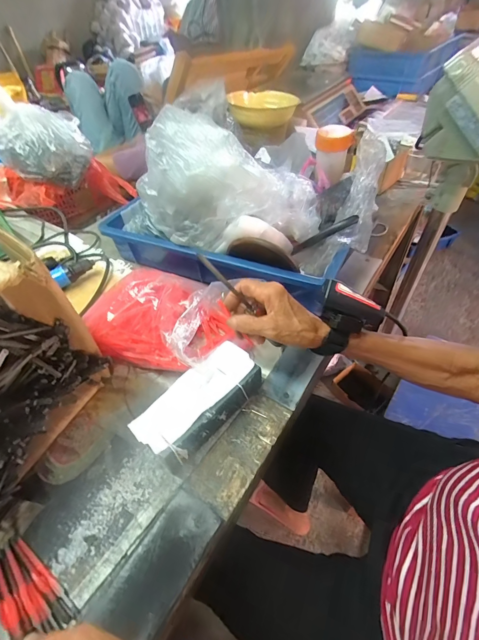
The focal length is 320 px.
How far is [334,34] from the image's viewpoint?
1.148 m

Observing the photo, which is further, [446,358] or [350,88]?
[350,88]

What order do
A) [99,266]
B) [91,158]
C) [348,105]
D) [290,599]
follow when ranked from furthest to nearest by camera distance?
[348,105]
[91,158]
[99,266]
[290,599]

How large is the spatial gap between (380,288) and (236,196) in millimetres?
890

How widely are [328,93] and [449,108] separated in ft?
2.573

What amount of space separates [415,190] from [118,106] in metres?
1.251

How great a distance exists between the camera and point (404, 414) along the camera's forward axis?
920mm

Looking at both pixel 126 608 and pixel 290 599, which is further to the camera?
pixel 290 599

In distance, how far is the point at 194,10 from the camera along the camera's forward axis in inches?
69.81

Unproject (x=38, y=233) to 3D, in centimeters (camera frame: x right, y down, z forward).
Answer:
(-45.0, -19.4, 71.9)

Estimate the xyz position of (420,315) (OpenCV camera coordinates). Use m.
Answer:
(0.744, -0.017, 1.319)

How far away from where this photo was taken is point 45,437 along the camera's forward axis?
0.388 meters

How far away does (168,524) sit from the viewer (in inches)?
12.49

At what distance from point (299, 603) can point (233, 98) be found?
3.459 ft

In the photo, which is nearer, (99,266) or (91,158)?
(99,266)

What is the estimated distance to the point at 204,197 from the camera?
46.3 cm

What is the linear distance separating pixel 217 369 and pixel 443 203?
57.2 cm

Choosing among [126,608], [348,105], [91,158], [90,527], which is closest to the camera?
[126,608]

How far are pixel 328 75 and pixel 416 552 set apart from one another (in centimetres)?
147.2

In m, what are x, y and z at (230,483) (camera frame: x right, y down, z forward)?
(-0.010, 0.178, 0.351)

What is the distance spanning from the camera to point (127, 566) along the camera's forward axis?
0.296m

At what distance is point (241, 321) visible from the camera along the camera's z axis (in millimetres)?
365

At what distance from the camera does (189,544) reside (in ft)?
1.000
